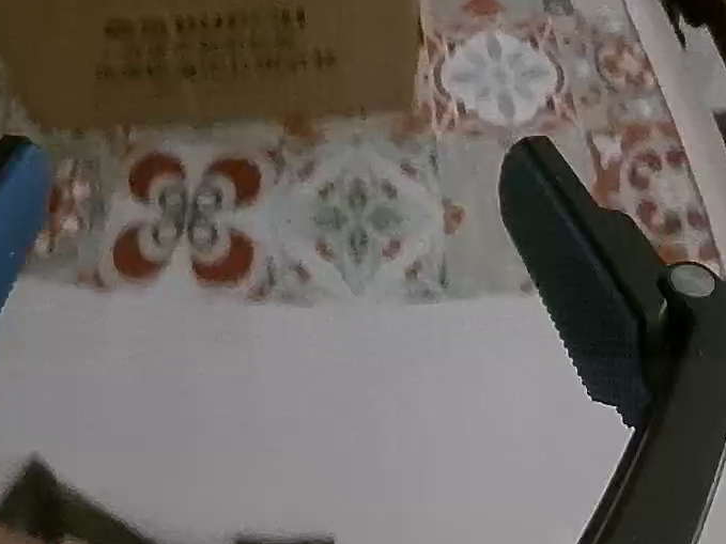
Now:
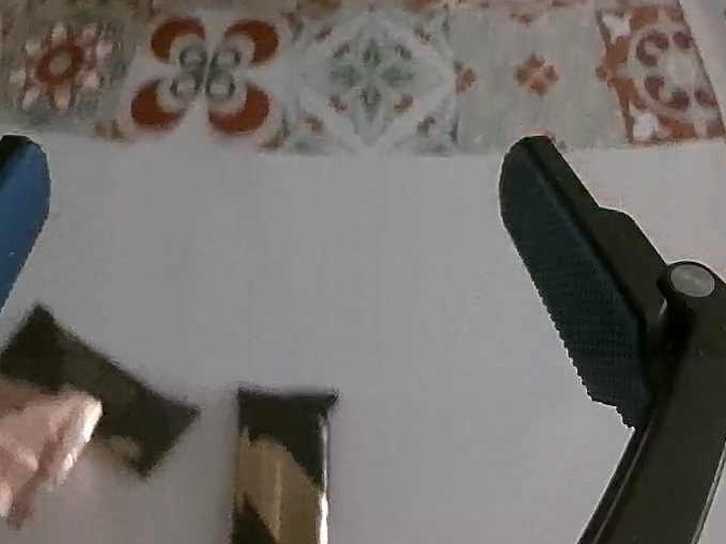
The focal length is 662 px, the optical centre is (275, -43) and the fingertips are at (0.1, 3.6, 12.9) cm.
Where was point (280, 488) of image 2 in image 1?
out of view
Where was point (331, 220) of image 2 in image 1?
[322, 372]
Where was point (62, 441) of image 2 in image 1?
out of view
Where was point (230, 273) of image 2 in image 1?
[222, 427]
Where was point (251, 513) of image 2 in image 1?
out of view
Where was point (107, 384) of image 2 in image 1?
[107, 535]
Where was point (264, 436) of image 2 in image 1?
out of view
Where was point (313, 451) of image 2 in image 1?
out of view
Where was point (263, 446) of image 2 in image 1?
out of view
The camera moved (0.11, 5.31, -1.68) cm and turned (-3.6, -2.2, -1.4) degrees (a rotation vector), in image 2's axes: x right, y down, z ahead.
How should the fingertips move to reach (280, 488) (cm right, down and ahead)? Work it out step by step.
Same point in image 1: out of view, so can't triangulate
Depth by eye ~ 18.5 cm
Right of the camera ~ 0.2 cm
Down from the camera ~ 19.6 cm
From the fingertips = (right, down, depth) - fingertips = (0.2, 19.6, 18.5) - (0.1, 3.6, 12.9) = (0.1, 16.0, 5.6) cm
Between the fingers? no
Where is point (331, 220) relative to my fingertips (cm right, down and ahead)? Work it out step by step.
Same point in image 1: (322, 372)
Lens distortion: too large to triangulate
Depth by eye ~ 28.4 cm
Right of the camera ~ 2.6 cm
Down from the camera ~ 12.0 cm
From the fingertips = (right, down, depth) - fingertips = (2.6, 12.0, 28.4) - (0.1, 3.6, 12.9) = (2.5, 8.4, 15.5) cm
Between the fingers? no
